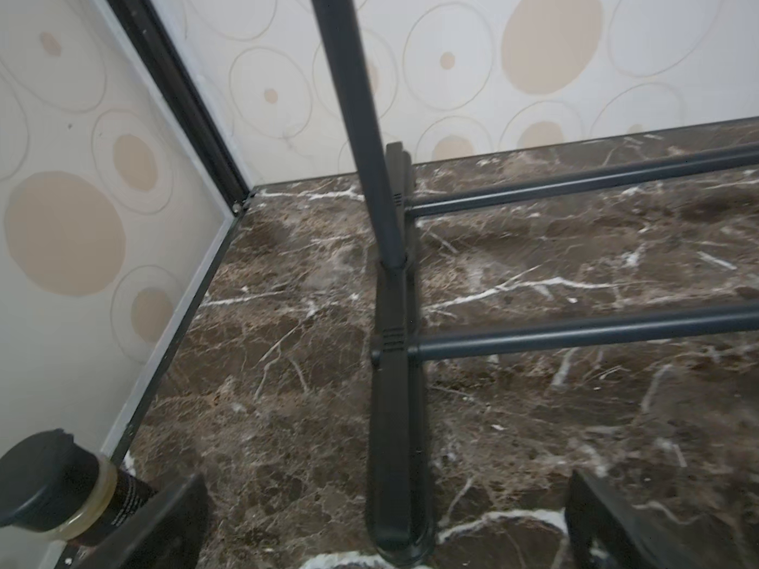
**How far ahead of the fingertips, along the approach axis, is the dark-lidded jar located at 39,491, in cm? Don't use digits.**
Five centimetres

**Sideways, where's the dark-lidded jar located at 39,491 compared to the fingertips, in cm? Don't use digits.**
Left sixteen centimetres

